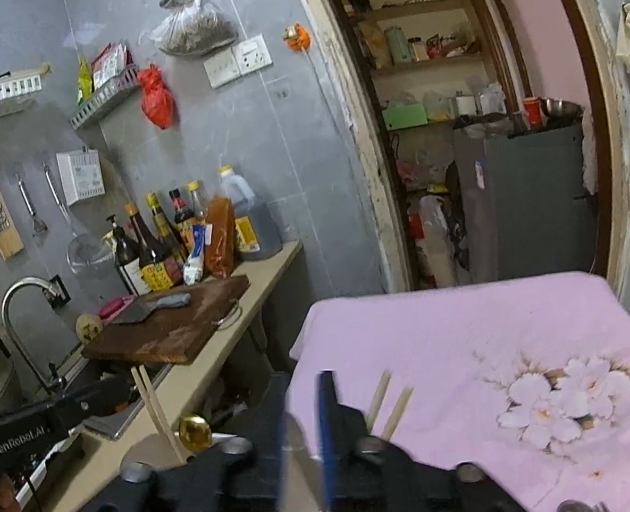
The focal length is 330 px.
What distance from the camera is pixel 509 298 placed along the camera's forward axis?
40.7cm

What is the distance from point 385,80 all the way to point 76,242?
6.029 ft

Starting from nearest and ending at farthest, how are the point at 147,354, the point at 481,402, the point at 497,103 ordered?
the point at 481,402, the point at 147,354, the point at 497,103

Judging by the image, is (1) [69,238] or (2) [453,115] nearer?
(1) [69,238]

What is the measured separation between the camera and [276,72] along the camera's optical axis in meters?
0.69

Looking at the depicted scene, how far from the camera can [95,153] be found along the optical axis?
77.8 cm

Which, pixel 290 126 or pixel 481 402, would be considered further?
pixel 290 126

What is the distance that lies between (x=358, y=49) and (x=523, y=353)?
1568mm

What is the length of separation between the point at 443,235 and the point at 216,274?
1.28 meters

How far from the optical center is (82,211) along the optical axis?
0.77 meters

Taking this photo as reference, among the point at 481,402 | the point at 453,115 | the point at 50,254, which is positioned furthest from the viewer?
the point at 453,115

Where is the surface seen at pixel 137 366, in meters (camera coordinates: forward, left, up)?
(0.532, 0.338, -0.202)

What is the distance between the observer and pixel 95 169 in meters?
0.77

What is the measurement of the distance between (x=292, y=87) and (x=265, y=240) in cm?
38.6

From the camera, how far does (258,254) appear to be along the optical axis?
813 millimetres

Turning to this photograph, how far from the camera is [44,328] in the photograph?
608 mm

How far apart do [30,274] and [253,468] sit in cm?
87.8

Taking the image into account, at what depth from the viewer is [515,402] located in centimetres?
26.8

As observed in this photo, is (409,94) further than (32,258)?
Yes

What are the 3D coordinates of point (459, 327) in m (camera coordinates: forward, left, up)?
(0.397, -0.193, -0.089)

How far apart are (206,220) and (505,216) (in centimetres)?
98.6

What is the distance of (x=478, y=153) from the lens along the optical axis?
3.419 feet

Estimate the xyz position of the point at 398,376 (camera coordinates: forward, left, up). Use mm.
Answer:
(356, -100, -139)
